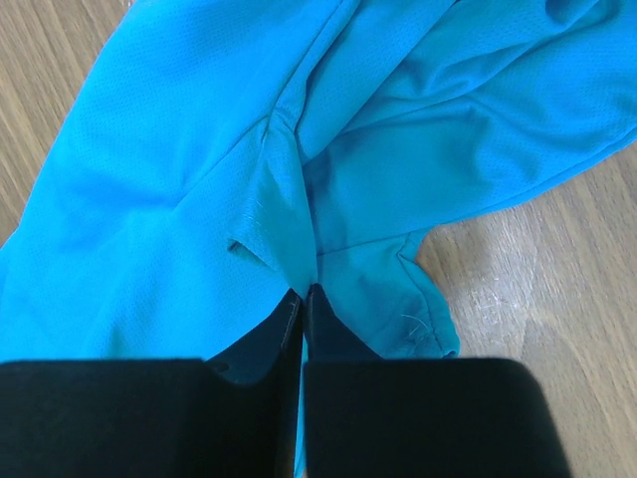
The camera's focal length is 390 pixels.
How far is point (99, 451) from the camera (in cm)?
3.0
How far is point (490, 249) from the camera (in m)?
0.166
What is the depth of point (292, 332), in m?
0.100
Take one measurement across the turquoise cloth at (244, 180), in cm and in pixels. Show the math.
Physical size ≈ 22.4 cm
Opposite edges: (38, 180), (565, 180)
Size in the image = 565 - 38 = 527 px
